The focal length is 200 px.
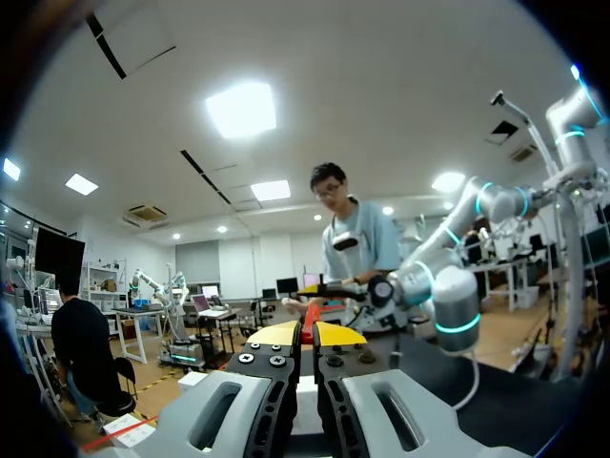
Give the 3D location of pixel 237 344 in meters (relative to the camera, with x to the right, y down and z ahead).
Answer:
(-1.280, 1.944, 3.070)

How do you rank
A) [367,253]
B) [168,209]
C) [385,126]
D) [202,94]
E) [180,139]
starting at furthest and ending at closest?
[168,209] → [385,126] → [180,139] → [202,94] → [367,253]

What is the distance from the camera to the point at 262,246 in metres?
5.178

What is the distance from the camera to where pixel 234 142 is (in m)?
2.015

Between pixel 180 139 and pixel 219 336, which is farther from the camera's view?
pixel 219 336

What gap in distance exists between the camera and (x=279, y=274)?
16.501 feet

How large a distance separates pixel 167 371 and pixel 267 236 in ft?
13.243

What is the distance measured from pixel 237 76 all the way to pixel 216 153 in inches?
43.36

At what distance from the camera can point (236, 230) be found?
473.5 centimetres

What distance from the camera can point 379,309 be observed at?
0.378 meters

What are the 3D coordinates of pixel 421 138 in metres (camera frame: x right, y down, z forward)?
(1.529, -1.325, 2.219)

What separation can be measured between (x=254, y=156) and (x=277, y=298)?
3.393 m

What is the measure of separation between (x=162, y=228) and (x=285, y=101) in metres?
3.921

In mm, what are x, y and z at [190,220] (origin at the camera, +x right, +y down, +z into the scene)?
(-2592, -326, 3837)

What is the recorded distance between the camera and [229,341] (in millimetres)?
3252

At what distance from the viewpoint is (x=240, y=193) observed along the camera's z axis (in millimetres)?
3229

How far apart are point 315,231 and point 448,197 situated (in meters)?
3.657

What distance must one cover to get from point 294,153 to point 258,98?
1.036 m

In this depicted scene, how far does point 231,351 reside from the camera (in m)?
2.669

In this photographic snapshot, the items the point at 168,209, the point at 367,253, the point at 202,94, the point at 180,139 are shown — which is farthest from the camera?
the point at 168,209

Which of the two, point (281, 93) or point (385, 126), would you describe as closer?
point (281, 93)

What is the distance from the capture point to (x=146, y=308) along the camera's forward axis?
6.988 feet

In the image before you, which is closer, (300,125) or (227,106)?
(227,106)
